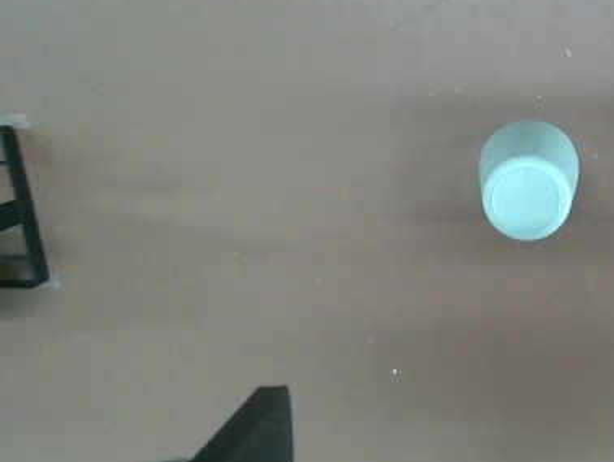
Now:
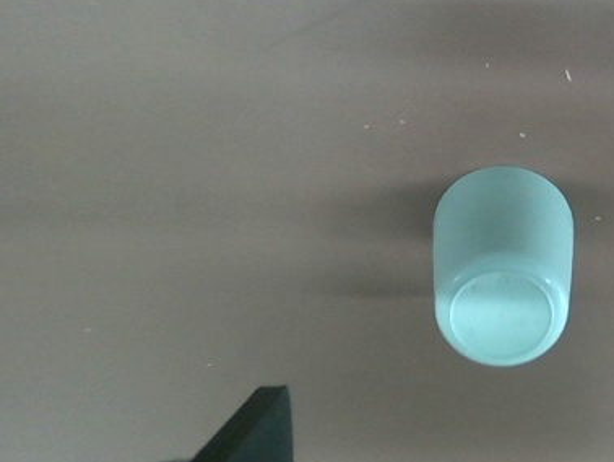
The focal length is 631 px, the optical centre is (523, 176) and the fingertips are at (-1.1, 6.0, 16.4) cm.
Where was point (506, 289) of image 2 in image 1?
[529, 178]
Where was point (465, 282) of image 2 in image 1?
[501, 173]
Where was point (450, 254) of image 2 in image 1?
[491, 161]
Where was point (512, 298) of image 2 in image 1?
[532, 186]
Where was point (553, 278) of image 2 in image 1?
[559, 173]
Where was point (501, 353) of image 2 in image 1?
[526, 229]
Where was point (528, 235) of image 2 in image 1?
[544, 148]
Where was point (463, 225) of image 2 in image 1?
[499, 146]
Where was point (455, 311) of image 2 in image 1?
[495, 195]
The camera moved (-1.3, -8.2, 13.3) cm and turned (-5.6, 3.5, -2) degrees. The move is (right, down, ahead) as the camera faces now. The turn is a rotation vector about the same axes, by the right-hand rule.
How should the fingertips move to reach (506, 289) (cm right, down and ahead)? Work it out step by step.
In image 1: (529, 178)
Lens distortion: small
Corrected for the turn = (529, 178) rotated by (5.6, -3.5, 2) degrees = (491, 116)
Parallax in y = 116 - 289 = -173 px
Pixels from centre = 116 - 176 = -60 px
Depth = (focal length · move down - pixels from centre · move ahead) / parallax = (631 · (-8.2) - (-60) · 13.3) / (-173) = (-5174.2 - (-798)) / (-173) = -4376.2 / (-173) = 25.3 cm
Right of the camera = (x - centre x) · depth / focal length = (506 - 523) · 25.3 / 631 = -0.7 cm
Down from the camera = (y - centre y) · depth / focal length = (289 - 176) · 25.3 / 631 = 4.5 cm
Offset = (right, down, depth) - fingertips = (-0.7, 4.5, 25.3) - (-1.1, 6.0, 16.4) = (0.4, -1.5, 8.9) cm
Between the fingers? no
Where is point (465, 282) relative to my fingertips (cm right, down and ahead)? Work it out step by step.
In image 1: (501, 173)
Lens distortion: small
Corrected for the turn = (501, 173) rotated by (5.6, -3.5, 2) degrees = (463, 110)
Parallax in y = 110 - 282 = -172 px
Pixels from centre = 110 - 176 = -66 px
Depth = (focal length · move down - pixels from centre · move ahead) / parallax = (631 · (-8.2) - (-66) · 13.3) / (-172) = (-5174.2 - (-877.8)) / (-172) = -4296.4 / (-172) = 25.0 cm
Right of the camera = (x - centre x) · depth / focal length = (465 - 523) · 25.0 / 631 = -2.3 cm
Down from the camera = (y - centre y) · depth / focal length = (282 - 176) · 25.0 / 631 = 4.2 cm
Offset = (right, down, depth) - fingertips = (-2.3, 4.2, 25.0) - (-1.1, 6.0, 16.4) = (-1.2, -1.8, 8.6) cm
Between the fingers? no
